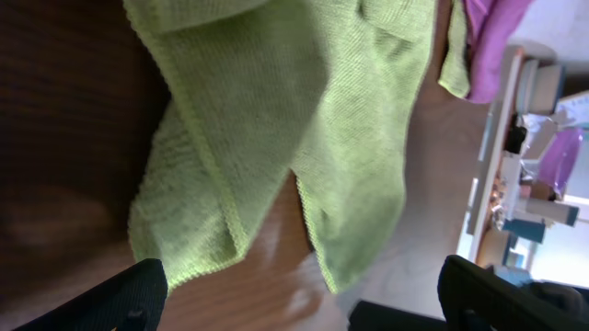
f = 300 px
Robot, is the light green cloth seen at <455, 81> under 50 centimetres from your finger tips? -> yes
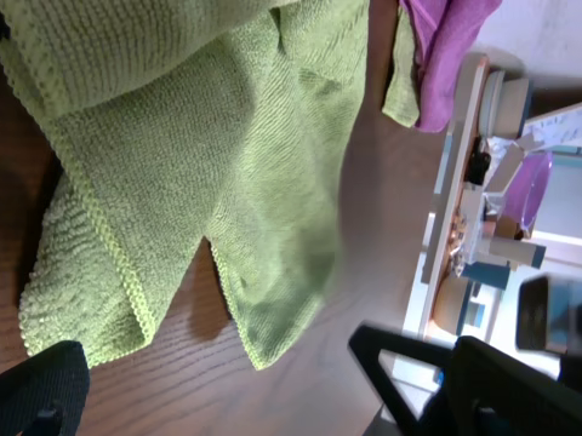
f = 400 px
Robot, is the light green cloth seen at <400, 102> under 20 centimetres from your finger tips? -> no
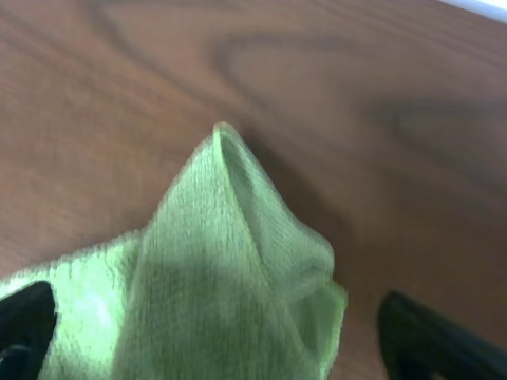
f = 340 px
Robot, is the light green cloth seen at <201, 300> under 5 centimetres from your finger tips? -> no
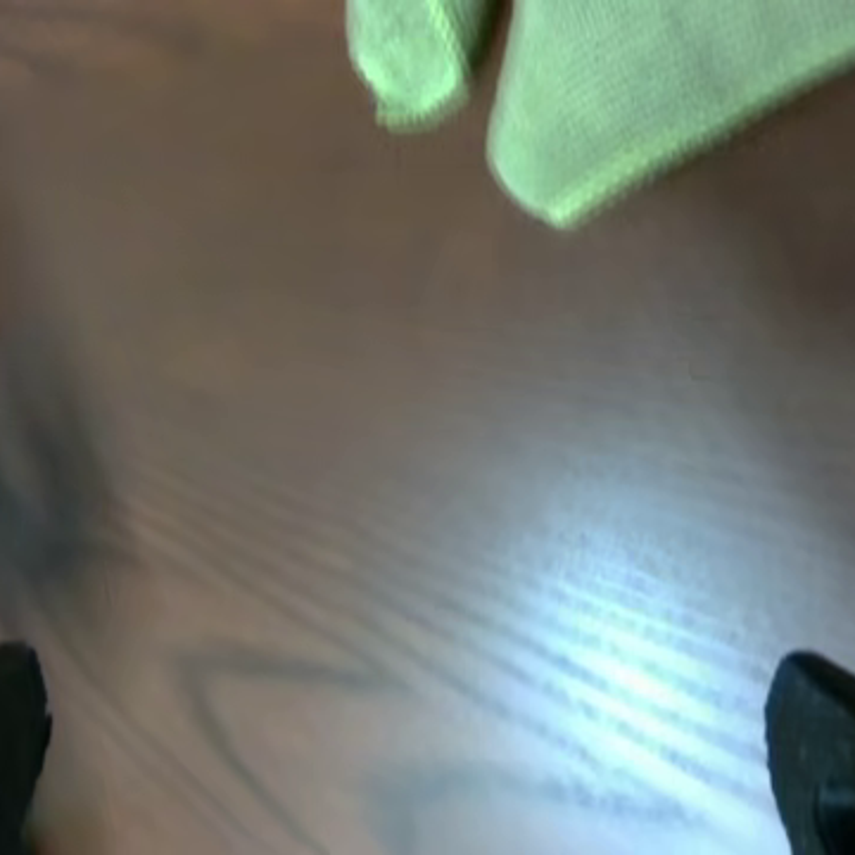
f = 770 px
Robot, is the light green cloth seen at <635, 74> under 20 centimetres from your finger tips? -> yes
